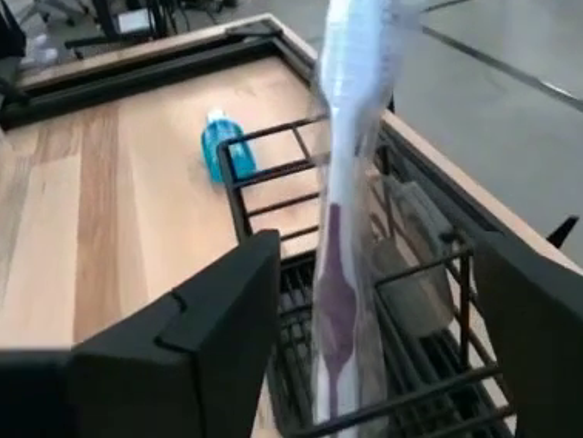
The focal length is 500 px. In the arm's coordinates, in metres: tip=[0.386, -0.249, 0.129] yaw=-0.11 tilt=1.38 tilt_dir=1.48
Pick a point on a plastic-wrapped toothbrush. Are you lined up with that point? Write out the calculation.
Plastic-wrapped toothbrush: pixel (346, 164)
Spot straight below the gripper: (393, 403)
Error right in the picture ~ -0.006 m
Error up in the picture ~ 0.017 m
Picture right, in the arm's axes = (cos(yaw), sin(yaw)) = (cos(-0.11), sin(-0.11)) = (0.994, -0.110)
Picture up, in the arm's axes = (-sin(yaw), cos(yaw)) = (0.110, 0.994)
Move = error right * picture right + error up * picture up = -0.006 * (0.994, -0.110) + 0.017 * (0.110, 0.994) = (-0.004, 0.018) m
Target = tip + move = (0.386, -0.249) + (-0.004, 0.018) = (0.382, -0.231) m
Distance to move = sqrt((-0.004)**2 + 0.018**2) = 0.018 m
Lined up (within 0.02 m)? 0.018 < 0.02, so yes
